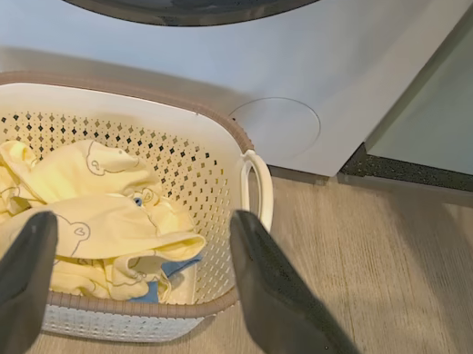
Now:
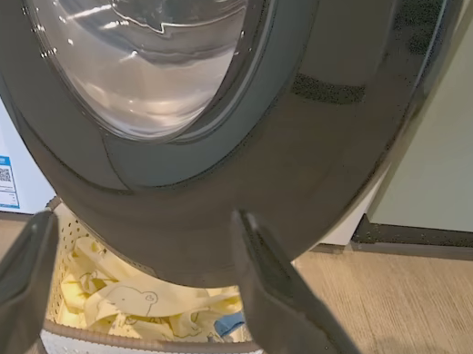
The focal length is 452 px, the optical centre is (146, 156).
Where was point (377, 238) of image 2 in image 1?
[369, 171]
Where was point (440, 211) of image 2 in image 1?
[452, 151]
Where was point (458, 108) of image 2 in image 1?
out of view
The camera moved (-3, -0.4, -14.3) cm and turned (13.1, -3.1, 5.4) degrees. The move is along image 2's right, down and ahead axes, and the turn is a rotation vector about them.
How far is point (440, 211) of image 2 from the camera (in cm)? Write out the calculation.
In image 1: (452, 151)
Lens distortion: small
Without the rotation = (452, 151) rotated by (-13.1, 3.1, -5.4) degrees = (498, 226)
Parallax in x = 498 - 440 = 58 px
Pixels from centre = 498 - 146 = 352 px
Depth = (focal length × move right - pixels from centre × move ahead) / parallax = (452 × (-3) - 352 × (-14.3)) / 58 = (-1356 - (-5033.6)) / 58 = 3677.6 / 58 = 63.4 cm
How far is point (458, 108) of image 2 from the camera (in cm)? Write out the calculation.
In image 1: out of view, so can't triangulate
Estimated depth ≈ 53.9 cm
